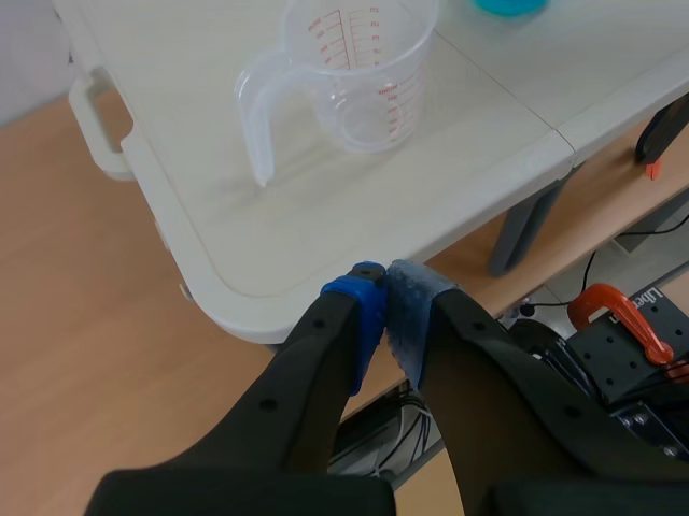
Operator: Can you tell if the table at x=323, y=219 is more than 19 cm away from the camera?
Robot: yep
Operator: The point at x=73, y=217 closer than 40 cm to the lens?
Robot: nope
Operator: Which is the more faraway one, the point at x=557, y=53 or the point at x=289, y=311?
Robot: point at x=557, y=53
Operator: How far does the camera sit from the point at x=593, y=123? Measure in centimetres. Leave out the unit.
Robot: 29.5
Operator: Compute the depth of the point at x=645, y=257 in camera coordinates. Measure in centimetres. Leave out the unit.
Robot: 116.7
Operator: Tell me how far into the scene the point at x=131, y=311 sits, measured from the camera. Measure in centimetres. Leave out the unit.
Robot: 52.3
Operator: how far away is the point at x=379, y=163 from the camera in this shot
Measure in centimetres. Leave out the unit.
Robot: 30.7
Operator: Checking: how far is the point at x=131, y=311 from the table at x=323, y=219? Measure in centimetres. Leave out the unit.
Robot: 35.3
